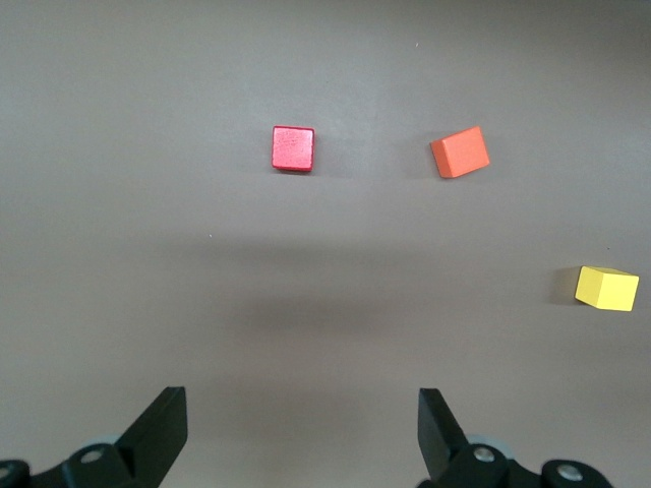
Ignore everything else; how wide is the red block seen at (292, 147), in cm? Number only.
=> 4.9
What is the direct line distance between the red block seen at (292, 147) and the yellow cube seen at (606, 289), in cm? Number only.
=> 45.2
